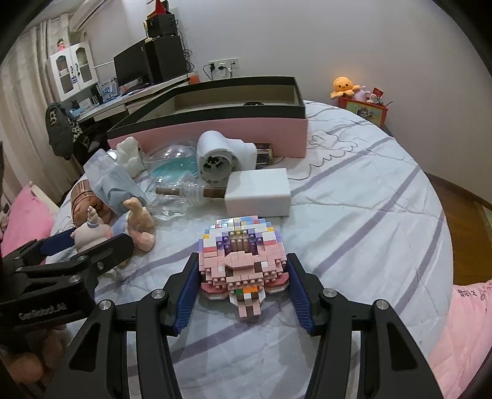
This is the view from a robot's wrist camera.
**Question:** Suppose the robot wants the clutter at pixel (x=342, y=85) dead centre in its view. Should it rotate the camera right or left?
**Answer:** Right

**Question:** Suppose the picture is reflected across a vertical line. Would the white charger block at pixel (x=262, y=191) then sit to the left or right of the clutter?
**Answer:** Right

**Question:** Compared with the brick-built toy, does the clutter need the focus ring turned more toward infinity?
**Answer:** Yes

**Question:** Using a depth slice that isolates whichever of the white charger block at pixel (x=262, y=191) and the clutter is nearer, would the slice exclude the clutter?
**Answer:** Yes

